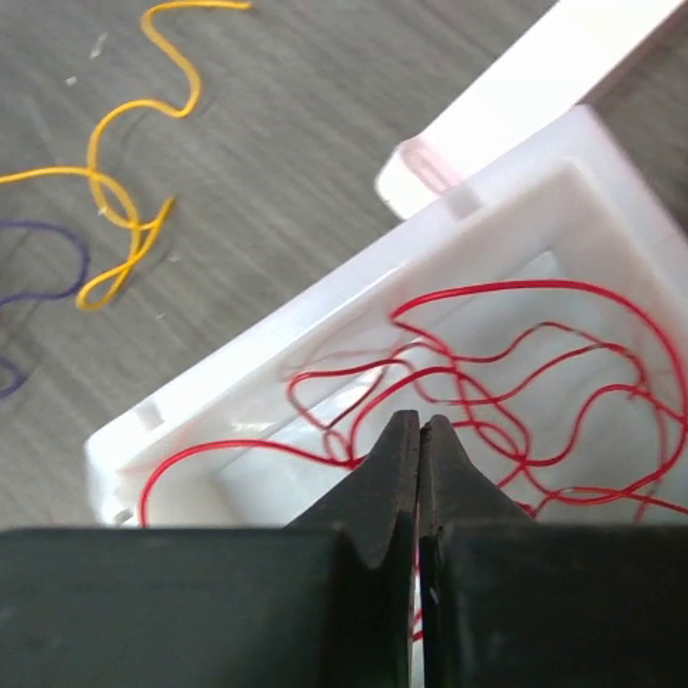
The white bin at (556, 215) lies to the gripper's right.
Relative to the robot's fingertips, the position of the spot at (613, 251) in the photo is higher.
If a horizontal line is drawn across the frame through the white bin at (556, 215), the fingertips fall below it.
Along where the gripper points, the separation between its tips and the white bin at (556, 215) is 0.05 m.
